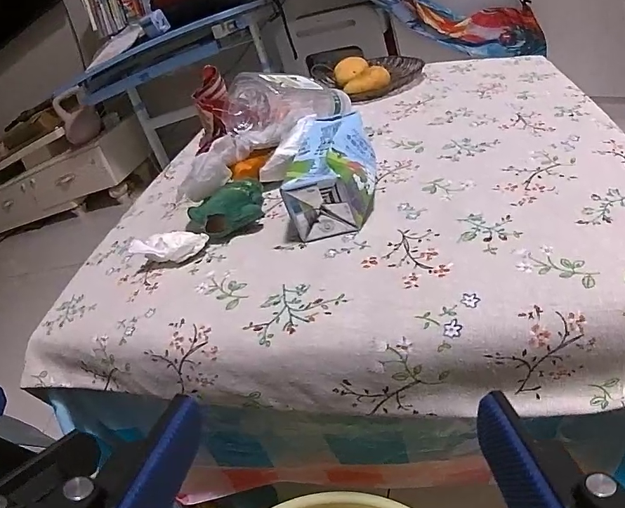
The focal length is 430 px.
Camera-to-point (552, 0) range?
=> Maybe 1004 millimetres.
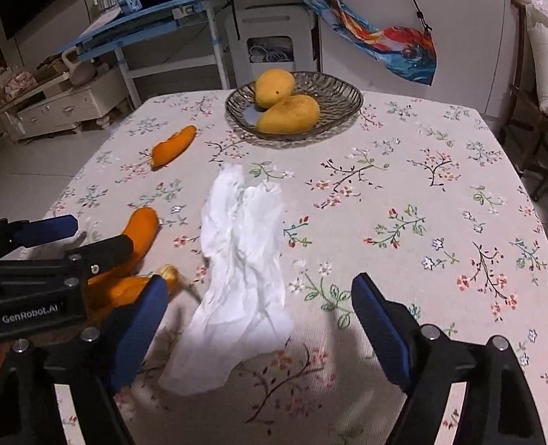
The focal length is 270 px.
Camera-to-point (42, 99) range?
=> Maybe 1196 millimetres.
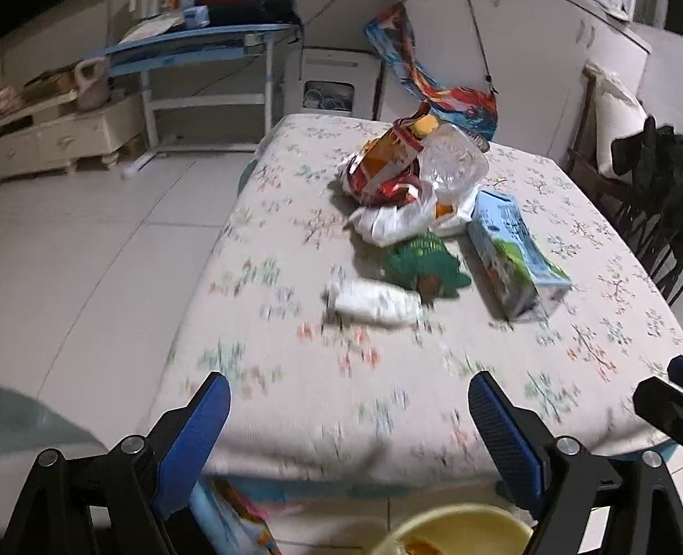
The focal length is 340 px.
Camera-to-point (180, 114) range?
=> Maybe 1368 millimetres.
